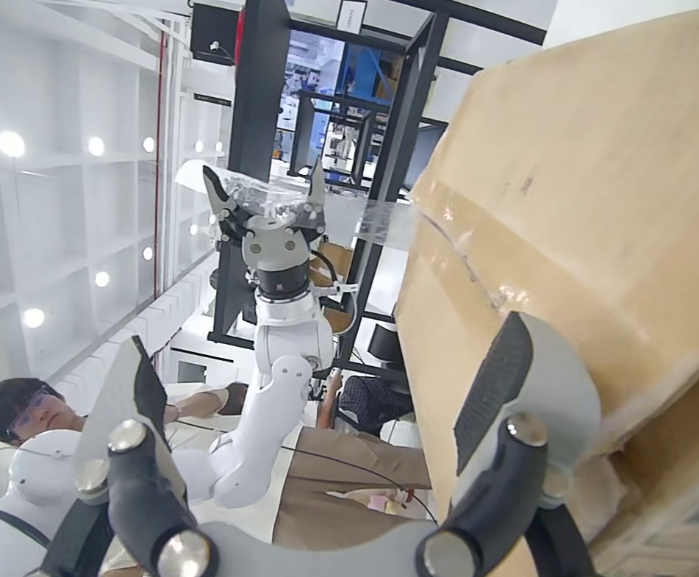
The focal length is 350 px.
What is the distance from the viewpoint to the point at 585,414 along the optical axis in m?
0.077

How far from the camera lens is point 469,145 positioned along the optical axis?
28.0 cm

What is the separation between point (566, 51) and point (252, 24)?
63.5 cm

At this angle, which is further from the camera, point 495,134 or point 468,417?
point 495,134

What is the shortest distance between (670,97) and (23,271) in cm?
463.6

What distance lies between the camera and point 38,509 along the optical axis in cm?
40.2

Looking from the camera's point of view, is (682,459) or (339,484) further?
(339,484)

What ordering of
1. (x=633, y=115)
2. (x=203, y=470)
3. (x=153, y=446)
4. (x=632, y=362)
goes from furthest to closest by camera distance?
(x=203, y=470) → (x=633, y=115) → (x=632, y=362) → (x=153, y=446)

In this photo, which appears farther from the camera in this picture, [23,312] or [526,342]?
[23,312]

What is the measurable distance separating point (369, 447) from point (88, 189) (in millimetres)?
4516

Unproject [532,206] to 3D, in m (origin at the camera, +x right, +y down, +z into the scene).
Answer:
(0.087, -0.038, 0.171)

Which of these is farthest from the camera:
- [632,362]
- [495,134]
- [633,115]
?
[495,134]

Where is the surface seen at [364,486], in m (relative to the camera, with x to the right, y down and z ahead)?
(0.034, 0.510, 0.892)

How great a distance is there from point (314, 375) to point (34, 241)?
433.7cm

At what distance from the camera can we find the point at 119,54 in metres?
3.761

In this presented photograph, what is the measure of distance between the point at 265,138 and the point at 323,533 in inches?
37.92

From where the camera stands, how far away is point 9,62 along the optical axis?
2.781m

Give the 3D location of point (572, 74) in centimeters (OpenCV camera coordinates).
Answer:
(10.7, -10.2, 16.9)

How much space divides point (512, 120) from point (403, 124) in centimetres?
54.0

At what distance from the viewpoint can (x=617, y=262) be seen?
0.370 ft

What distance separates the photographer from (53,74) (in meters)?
3.247

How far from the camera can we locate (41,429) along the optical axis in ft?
2.735

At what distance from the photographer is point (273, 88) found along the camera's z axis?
825mm
